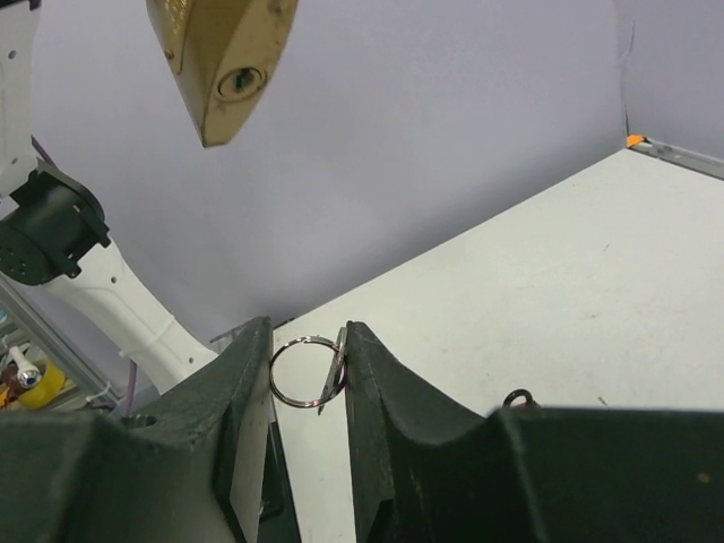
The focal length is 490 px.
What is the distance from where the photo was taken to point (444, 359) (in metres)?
0.648

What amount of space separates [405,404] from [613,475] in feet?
0.175

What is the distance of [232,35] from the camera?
105 mm

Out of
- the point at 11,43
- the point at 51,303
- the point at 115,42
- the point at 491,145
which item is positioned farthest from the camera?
the point at 491,145

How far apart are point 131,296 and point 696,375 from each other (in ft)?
1.867

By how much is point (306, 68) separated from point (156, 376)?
0.466 meters

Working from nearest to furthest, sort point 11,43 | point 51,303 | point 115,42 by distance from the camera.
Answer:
point 11,43
point 115,42
point 51,303

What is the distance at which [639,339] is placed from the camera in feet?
1.866

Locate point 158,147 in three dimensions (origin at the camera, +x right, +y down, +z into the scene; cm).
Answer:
(-29.4, -17.9, 68.5)

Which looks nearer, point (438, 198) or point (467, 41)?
point (467, 41)

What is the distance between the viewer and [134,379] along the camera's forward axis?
823 mm

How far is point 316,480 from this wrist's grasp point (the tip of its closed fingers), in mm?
477

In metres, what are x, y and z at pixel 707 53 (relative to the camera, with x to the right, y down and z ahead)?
(0.463, -0.294, 0.699)

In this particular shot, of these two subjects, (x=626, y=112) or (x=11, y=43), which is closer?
(x=11, y=43)

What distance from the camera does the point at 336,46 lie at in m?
0.697

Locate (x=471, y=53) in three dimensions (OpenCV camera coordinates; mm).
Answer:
(165, -332, 762)

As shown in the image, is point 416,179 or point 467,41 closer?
point 467,41

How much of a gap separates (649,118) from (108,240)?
0.856 meters

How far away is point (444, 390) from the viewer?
608 mm

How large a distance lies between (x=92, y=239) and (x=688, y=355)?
612 mm

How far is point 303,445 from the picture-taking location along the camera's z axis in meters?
0.617

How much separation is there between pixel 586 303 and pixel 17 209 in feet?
2.089

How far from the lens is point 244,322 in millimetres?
869

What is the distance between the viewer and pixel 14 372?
2.915 ft

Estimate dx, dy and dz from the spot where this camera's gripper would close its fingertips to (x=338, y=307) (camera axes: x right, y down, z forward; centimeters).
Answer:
(-2.4, 4.1, 67.4)

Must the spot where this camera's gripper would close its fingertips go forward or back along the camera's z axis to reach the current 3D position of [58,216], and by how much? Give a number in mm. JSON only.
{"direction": "forward", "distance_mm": 266}

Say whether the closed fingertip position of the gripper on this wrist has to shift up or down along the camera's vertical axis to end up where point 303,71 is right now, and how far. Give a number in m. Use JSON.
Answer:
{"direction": "up", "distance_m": 0.305}
